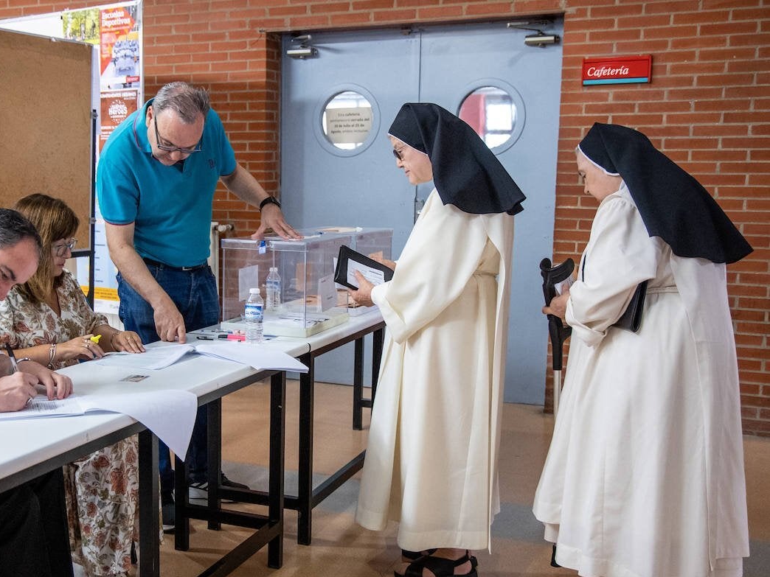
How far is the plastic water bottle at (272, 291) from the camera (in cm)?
385.2
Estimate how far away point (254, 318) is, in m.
3.42
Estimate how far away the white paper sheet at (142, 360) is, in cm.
307.4
